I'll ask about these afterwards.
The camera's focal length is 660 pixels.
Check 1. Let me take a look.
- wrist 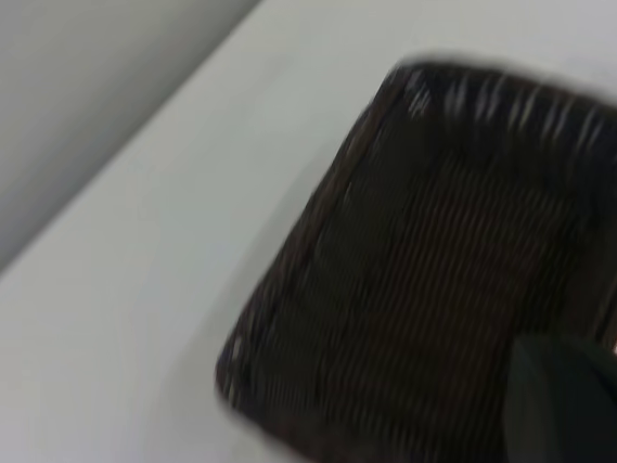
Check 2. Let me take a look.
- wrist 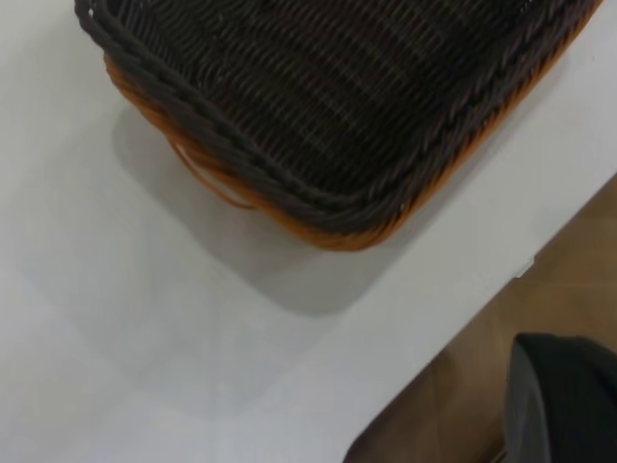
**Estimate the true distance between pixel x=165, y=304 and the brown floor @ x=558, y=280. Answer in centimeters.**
111.6

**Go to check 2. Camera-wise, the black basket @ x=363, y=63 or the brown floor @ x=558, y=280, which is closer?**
black basket

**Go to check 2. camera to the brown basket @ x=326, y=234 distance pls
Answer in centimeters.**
33.8

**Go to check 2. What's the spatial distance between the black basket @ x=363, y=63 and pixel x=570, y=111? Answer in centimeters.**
15.8

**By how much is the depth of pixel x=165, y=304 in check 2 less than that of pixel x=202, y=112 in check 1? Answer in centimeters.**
26.6

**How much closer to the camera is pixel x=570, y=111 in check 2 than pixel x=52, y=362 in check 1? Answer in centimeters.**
13.8

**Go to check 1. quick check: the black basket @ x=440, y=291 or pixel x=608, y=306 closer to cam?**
pixel x=608, y=306

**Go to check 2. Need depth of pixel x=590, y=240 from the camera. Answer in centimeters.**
141.4

